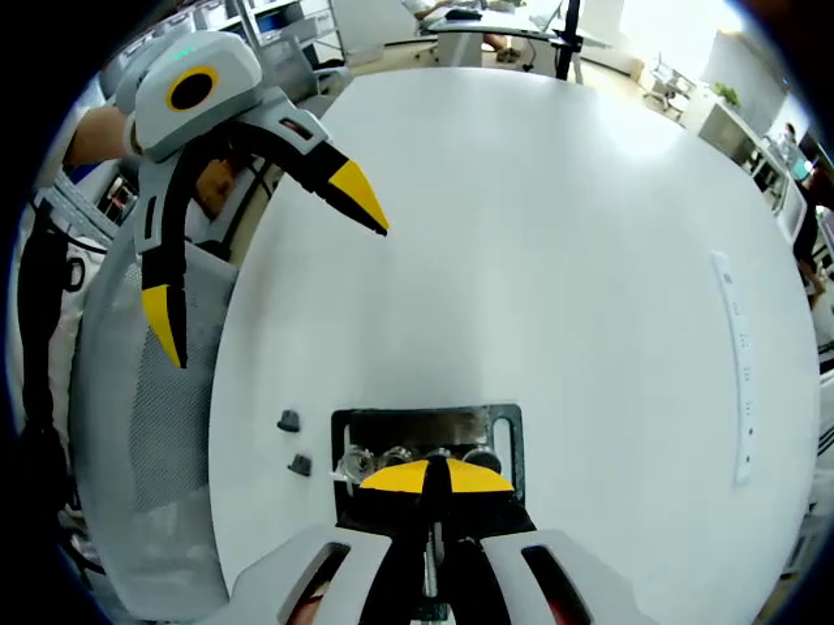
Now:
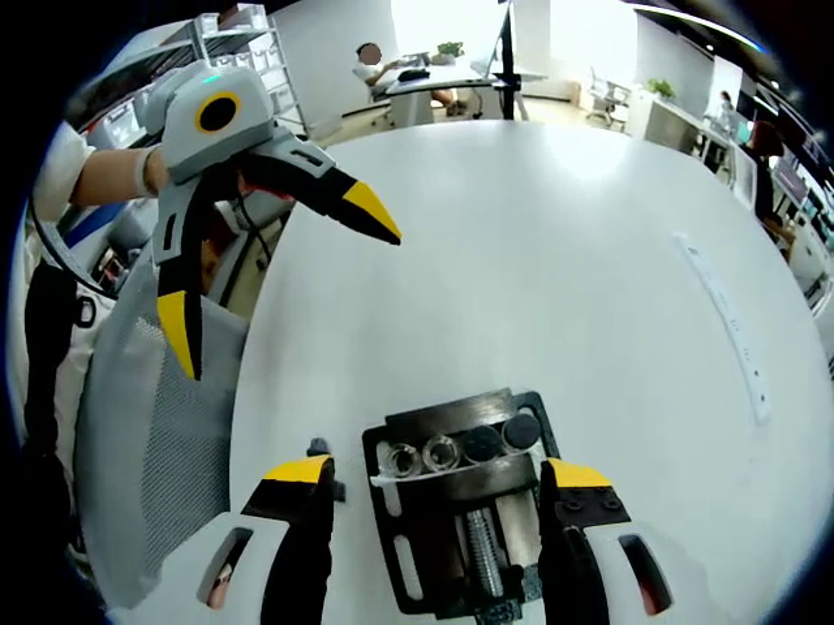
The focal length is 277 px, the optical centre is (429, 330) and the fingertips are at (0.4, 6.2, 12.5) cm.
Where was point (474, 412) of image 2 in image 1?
[442, 428]
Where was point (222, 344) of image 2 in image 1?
[210, 292]
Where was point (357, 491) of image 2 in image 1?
[322, 470]
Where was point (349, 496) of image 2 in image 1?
[314, 472]
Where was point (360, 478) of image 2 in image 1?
[325, 458]
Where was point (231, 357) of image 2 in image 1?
[219, 302]
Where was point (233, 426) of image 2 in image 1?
[216, 377]
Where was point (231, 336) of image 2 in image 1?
[220, 283]
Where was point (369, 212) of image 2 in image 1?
[355, 200]
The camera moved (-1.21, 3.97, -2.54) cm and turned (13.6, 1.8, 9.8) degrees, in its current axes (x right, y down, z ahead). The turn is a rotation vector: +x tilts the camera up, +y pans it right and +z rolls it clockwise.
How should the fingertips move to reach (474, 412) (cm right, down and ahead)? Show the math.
Same point in image 1: (442, 428)
Lens distortion: small
Without the rotation = (442, 428) rotated by (-13.6, -1.8, -9.8) degrees = (459, 506)
Parallax in y = 506 - 412 = 94 px
Pixels from centre = 506 - 330 = 176 px
Depth = (focal length * move down - pixels from centre * move ahead) / parallax = (277 * 3.97 - 176 * (-2.54)) / 94 = (1099.69 - (-447.04)) / 94 = 1546.73 / 94 = 16.5 cm
Right of the camera: about 2.8 cm
Down from the camera: about 5.0 cm
Offset = (right, down, depth) - fingertips = (2.8, 5.0, 16.5) - (0.4, 6.2, 12.5) = (2.4, -1.2, 4.0) cm
Between the fingers? no
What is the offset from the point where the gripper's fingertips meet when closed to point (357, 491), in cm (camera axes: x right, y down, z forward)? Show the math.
Same point in image 1: (322, 470)
Lens distortion: large, but it mostly cancels out here
Without the rotation = (322, 470) rotated by (-13.6, -1.8, -9.8) degrees = (328, 590)
Parallax in y = 590 - 491 = 99 px
Pixels from centre = 590 - 330 = 260 px
Depth = (focal length * move down - pixels from centre * move ahead) / parallax = (277 * 3.97 - 260 * (-2.54)) / 99 = (1099.69 - (-660.4)) / 99 = 1760.09 / 99 = 17.8 cm
Right of the camera: about -5.4 cm
Down from the camera: about 12.1 cm
Offset = (right, down, depth) - fingertips = (-5.4, 12.1, 17.8) - (0.4, 6.2, 12.5) = (-5.8, 5.9, 5.3) cm
Between the fingers? no
